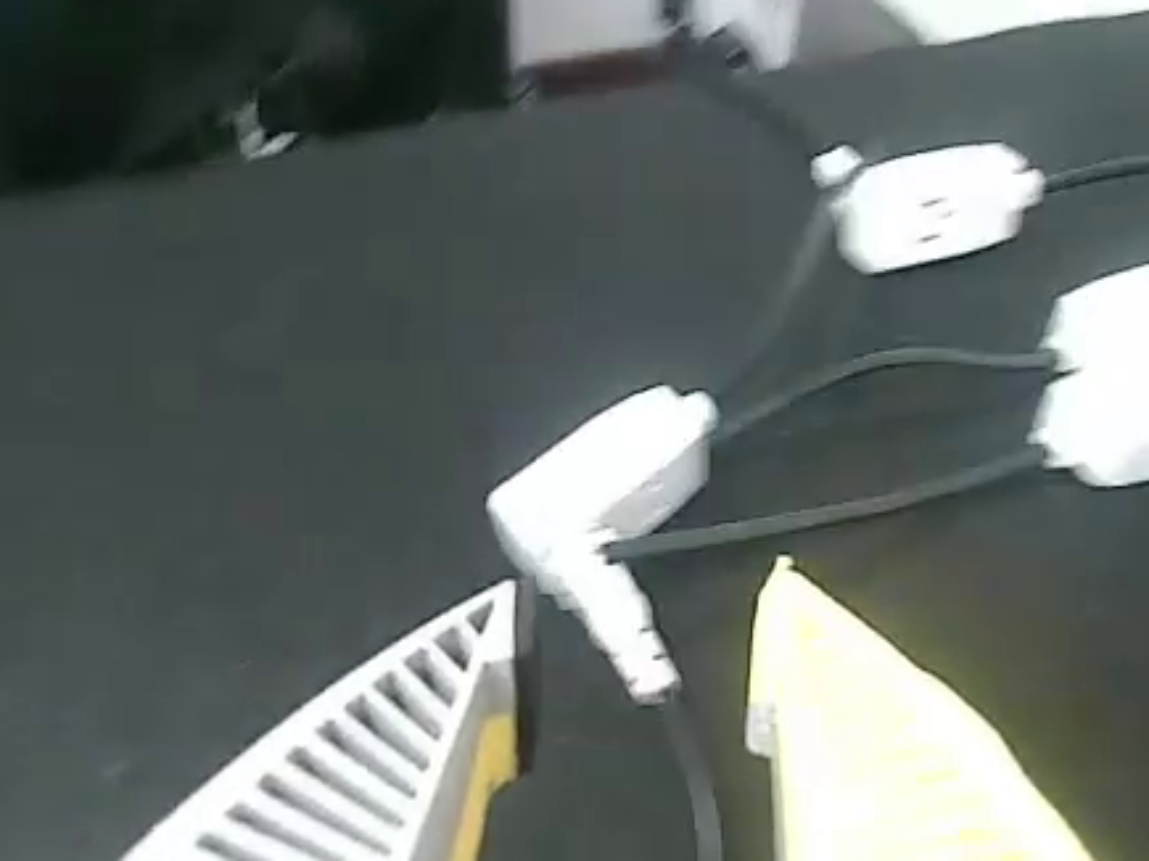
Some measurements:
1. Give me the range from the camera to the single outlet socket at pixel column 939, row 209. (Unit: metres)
0.373
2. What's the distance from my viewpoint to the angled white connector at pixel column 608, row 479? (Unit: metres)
0.287
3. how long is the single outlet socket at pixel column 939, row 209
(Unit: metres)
0.066
